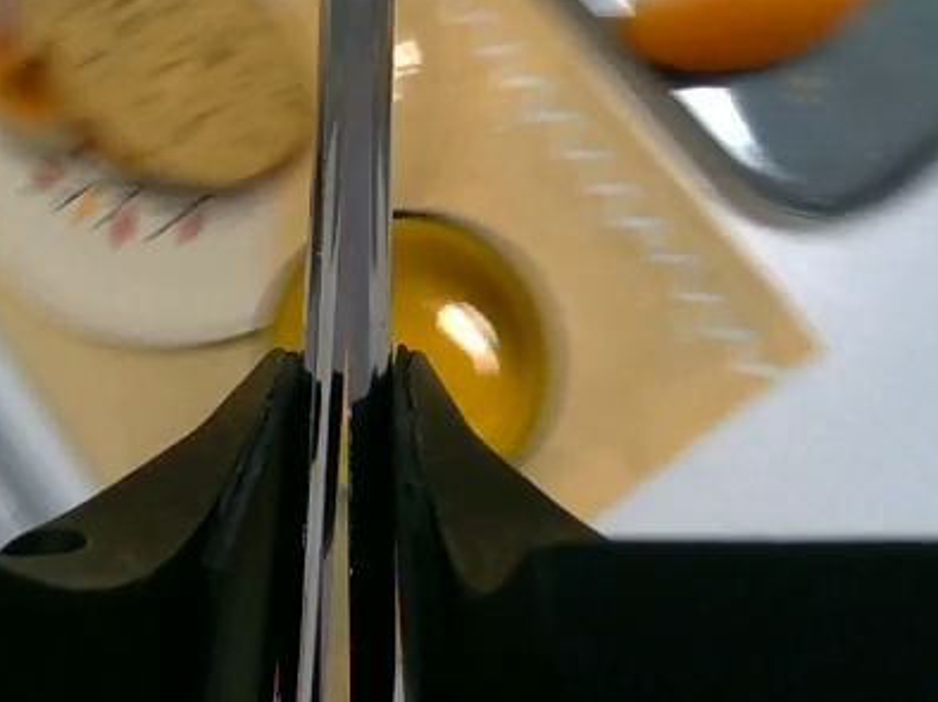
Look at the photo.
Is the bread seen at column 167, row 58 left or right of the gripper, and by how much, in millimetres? Left: 78 mm
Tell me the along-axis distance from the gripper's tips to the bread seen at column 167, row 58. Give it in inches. 7.9 in
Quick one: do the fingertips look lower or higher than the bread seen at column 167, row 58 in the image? Lower
